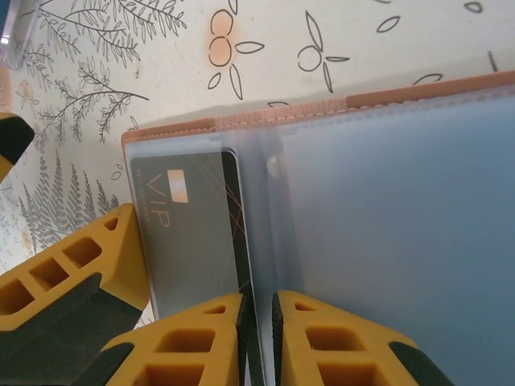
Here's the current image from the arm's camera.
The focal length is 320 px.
I need the VIP card at pixel (189, 233) at the card holder at pixel (386, 209). Do I move it left or right in the picture?
a. left
b. right
Answer: b
Should the gripper move down or up in the image to line up with the VIP card at pixel (189, 233)?
a. down
b. up
Answer: b
